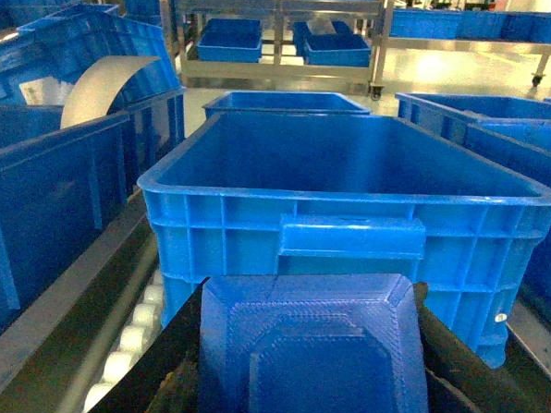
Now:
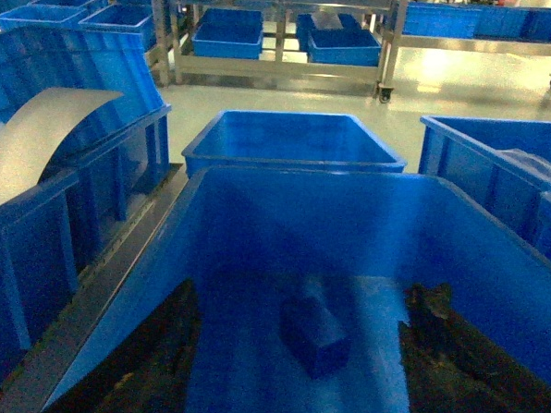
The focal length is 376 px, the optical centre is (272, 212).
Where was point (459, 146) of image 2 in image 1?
[421, 109]
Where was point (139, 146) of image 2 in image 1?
[163, 116]
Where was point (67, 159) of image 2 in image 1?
[119, 106]
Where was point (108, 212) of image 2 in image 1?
[143, 159]
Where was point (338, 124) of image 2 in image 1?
[326, 99]
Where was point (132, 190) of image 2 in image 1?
[157, 153]
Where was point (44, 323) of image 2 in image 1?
[109, 217]
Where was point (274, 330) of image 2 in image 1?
hidden
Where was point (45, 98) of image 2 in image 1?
[108, 60]
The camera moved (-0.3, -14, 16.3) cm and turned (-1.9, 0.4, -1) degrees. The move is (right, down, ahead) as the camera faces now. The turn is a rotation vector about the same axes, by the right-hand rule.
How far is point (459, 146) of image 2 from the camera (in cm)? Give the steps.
Match in image 1: (421, 109)
Lens distortion: small
With the camera's turn undone = (421, 109) rotated by (1.9, -0.4, 1) degrees = (421, 98)
Disparity in y = 98 − 146 = -48 px
Pixels from centre = 98 − 212 = -114 px
Depth = (focal length × move down − pixels from centre × move ahead) / disparity = (376 × (-14) − (-114) × 16.3) / (-48) = (-5264 − (-1858.2)) / (-48) = -3405.8 / (-48) = 71.0 cm
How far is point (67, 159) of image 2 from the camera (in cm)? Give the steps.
Match in image 1: (119, 106)
Lens distortion: small
With the camera's turn undone = (119, 106) rotated by (1.9, -0.4, 1) degrees = (116, 89)
Disparity in y = 89 − 159 = -70 px
Pixels from centre = 89 − 212 = -123 px
Depth = (focal length × move down − pixels from centre × move ahead) / disparity = (376 × (-14) − (-123) × 16.3) / (-70) = (-5264 − (-2004.9)) / (-70) = -3259.1 / (-70) = 46.6 cm
